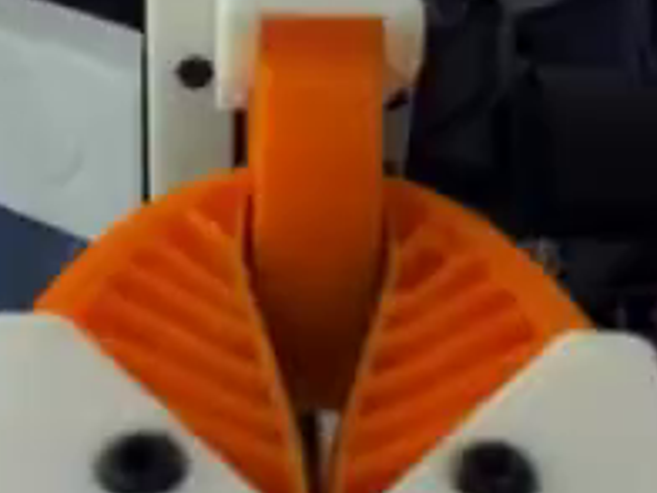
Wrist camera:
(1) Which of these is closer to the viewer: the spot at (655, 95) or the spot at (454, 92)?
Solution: The closer one is the spot at (454, 92).
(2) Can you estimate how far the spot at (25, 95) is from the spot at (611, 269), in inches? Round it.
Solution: 10 in
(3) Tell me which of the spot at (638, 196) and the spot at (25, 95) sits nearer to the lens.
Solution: The spot at (25, 95) sits closer.
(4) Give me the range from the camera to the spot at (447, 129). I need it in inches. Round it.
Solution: 14 in or so.
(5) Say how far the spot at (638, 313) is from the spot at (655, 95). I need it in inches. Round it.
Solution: Approximately 4 in.
